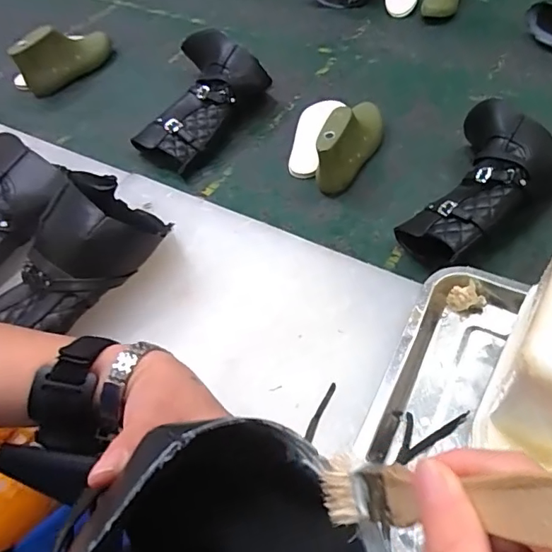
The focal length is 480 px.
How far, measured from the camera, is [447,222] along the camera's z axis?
1.571 ft

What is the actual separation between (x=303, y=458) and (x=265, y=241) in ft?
1.117

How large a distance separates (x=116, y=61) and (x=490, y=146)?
0.700m

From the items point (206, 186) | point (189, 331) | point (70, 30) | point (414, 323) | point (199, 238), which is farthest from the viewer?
point (70, 30)

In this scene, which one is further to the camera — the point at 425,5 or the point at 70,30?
the point at 70,30

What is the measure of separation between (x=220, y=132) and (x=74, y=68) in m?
0.327

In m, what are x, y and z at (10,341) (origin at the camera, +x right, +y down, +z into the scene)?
(-0.164, 0.039, 0.347)

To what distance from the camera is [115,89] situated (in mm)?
859

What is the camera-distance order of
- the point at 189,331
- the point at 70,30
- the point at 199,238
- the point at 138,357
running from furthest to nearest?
1. the point at 70,30
2. the point at 199,238
3. the point at 189,331
4. the point at 138,357

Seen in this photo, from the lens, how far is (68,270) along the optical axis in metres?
0.484

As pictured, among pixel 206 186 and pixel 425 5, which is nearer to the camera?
pixel 206 186

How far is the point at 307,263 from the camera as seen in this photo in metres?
0.508

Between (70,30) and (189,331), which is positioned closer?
(189,331)

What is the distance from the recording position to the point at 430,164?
0.644 meters

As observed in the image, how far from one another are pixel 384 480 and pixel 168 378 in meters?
0.166

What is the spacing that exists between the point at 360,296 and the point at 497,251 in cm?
19.7

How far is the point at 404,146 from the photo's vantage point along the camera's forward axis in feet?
2.188

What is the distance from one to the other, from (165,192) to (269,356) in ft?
0.873

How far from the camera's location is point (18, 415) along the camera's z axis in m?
0.343

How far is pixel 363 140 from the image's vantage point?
2.082ft

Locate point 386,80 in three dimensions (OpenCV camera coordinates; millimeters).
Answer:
(191, -334, 774)

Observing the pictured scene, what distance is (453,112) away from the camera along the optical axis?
2.272ft

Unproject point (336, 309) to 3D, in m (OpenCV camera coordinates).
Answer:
(0.062, 0.032, 0.471)
